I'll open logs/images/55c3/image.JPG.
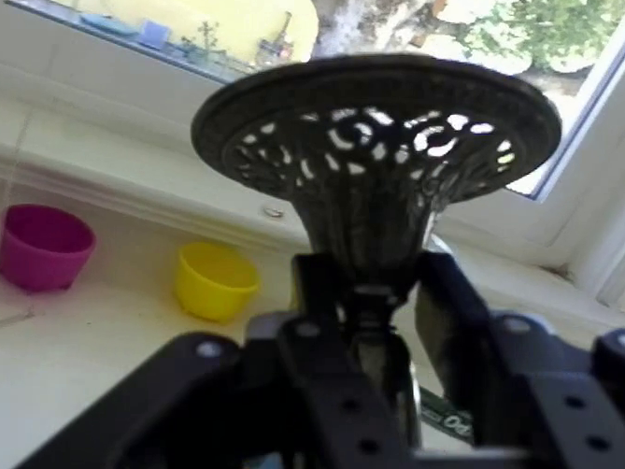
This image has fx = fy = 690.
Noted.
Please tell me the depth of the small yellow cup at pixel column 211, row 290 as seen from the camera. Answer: That's 0.446 metres.
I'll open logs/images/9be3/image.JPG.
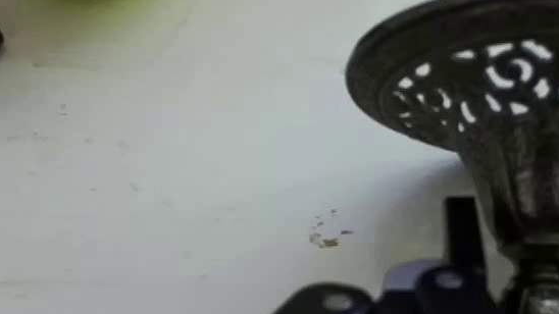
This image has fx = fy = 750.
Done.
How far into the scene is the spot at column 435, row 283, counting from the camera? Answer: It's 0.123 metres away.
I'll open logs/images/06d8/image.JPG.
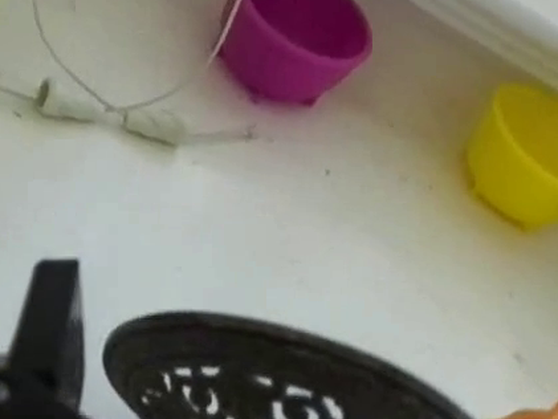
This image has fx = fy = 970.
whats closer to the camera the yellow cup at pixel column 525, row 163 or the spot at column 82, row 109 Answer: Closer: the spot at column 82, row 109
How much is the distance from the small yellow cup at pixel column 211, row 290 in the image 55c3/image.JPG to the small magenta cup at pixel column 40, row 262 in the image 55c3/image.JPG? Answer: Straight line: 0.110 metres.
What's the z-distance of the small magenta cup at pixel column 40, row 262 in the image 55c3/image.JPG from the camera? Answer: The small magenta cup at pixel column 40, row 262 in the image 55c3/image.JPG sits about 0.390 metres away.
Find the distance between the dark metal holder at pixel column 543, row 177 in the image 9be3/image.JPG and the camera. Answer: Depth: 0.152 metres.
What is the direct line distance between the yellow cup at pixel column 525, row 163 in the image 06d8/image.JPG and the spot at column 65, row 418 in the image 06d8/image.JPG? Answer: roughly 0.317 metres
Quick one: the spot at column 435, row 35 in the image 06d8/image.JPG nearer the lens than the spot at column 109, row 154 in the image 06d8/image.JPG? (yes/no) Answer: no
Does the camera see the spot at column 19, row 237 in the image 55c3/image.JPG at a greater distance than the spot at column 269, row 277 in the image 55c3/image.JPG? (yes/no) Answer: no
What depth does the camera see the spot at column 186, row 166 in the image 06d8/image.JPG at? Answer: Its depth is about 0.338 metres.
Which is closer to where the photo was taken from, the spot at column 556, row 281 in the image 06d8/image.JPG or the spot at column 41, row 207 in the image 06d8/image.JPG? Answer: The spot at column 41, row 207 in the image 06d8/image.JPG sits closer.
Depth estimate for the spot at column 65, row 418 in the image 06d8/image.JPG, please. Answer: About 0.107 metres.
